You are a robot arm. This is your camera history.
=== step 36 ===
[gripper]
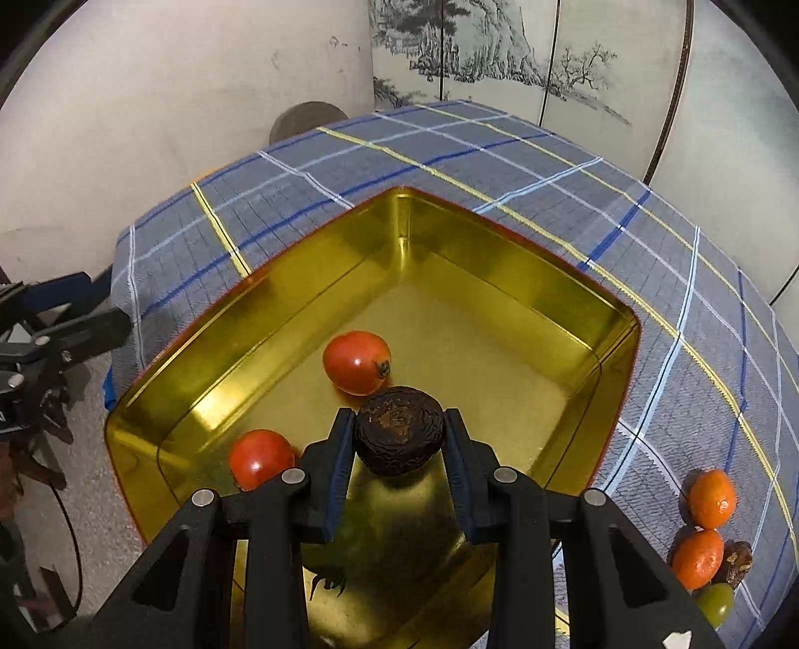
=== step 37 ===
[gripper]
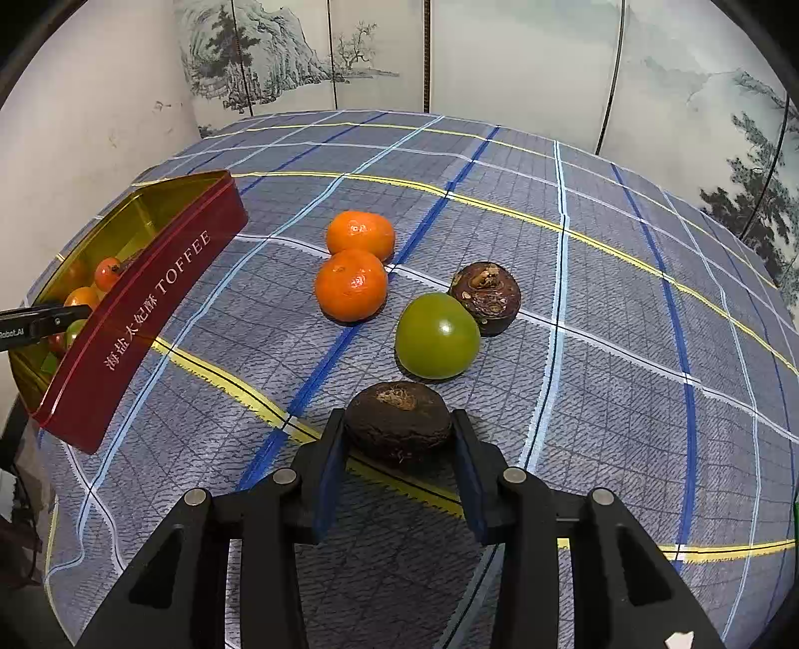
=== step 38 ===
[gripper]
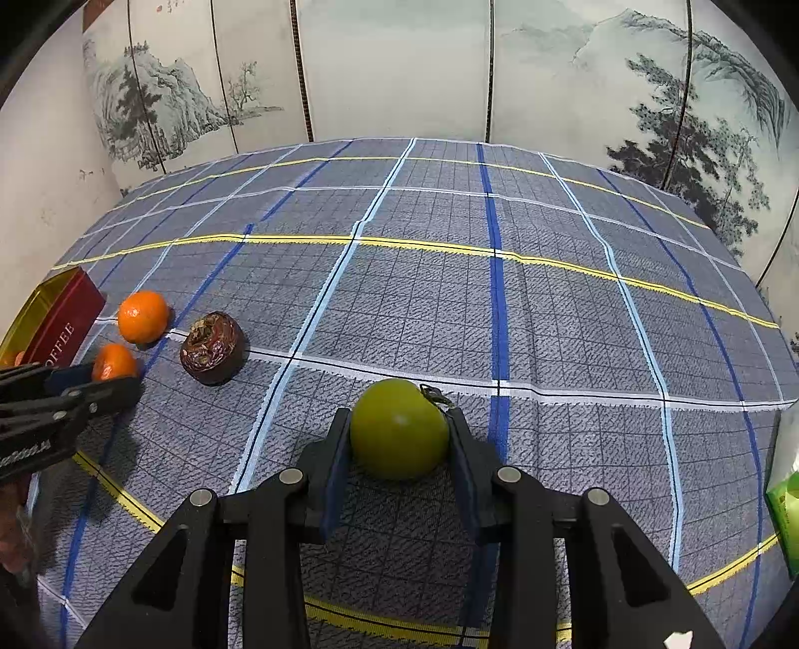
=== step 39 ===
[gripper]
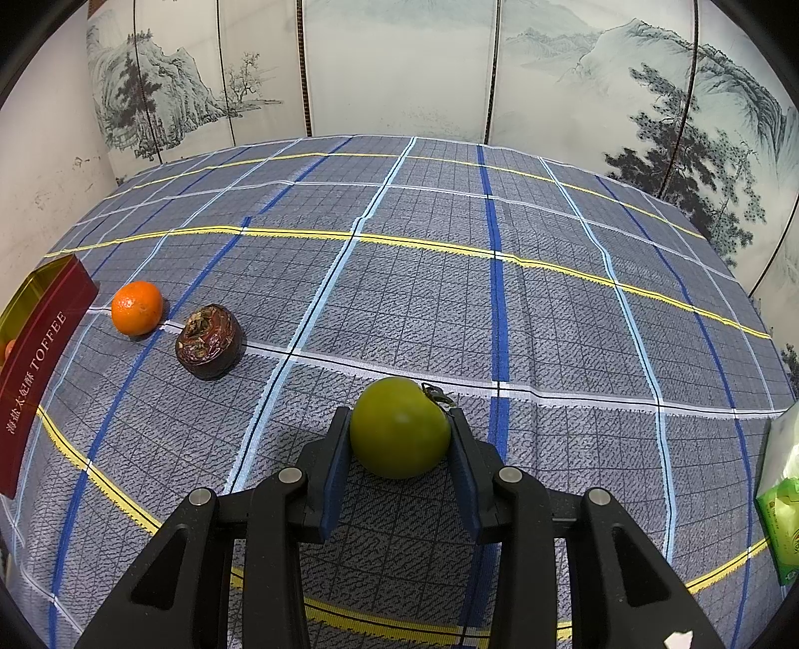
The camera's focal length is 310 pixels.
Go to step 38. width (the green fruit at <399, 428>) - 3.3 cm.
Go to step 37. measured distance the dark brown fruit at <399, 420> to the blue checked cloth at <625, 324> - 16.0 cm.
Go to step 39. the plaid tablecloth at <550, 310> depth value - 17.0 cm.
